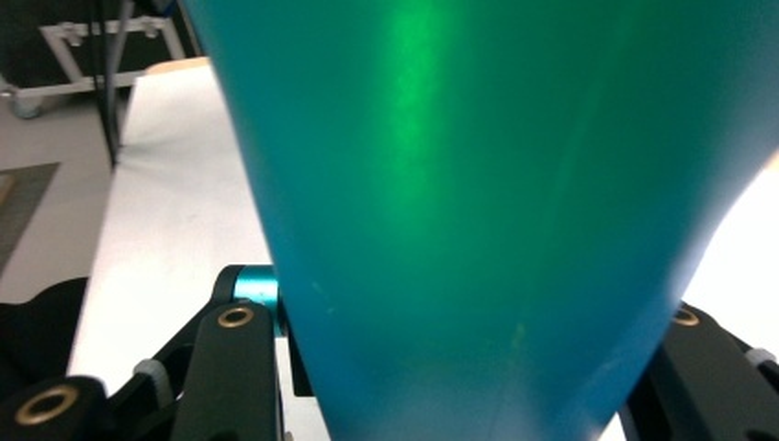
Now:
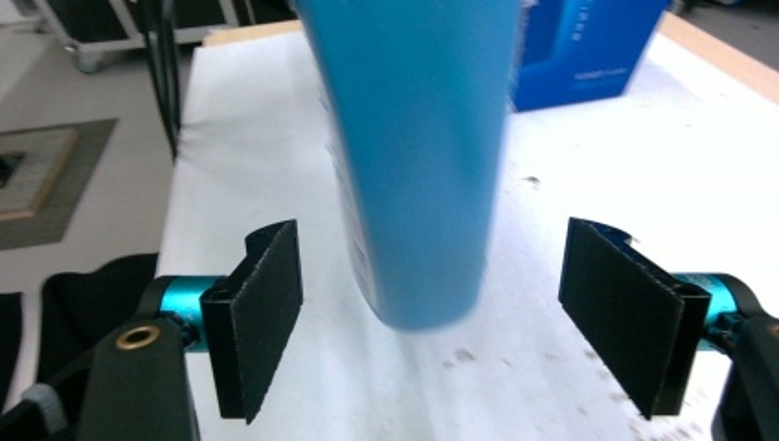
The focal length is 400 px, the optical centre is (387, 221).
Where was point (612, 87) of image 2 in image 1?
hidden
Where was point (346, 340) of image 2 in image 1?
hidden
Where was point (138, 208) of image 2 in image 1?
[82, 253]
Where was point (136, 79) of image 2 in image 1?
[82, 123]
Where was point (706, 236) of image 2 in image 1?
hidden
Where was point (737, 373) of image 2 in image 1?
on the gripper
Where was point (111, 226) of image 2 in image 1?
[50, 274]
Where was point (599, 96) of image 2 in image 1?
hidden
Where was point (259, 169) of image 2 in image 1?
[199, 179]
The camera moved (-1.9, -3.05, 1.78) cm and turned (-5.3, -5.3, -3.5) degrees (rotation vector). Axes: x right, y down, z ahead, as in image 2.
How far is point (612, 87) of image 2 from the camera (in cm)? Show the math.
Same point in image 1: hidden, so can't triangulate
Estimated depth ≈ 33.5 cm
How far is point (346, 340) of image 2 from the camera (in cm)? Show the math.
Same point in image 1: hidden, so can't triangulate
Estimated depth ≈ 20.8 cm
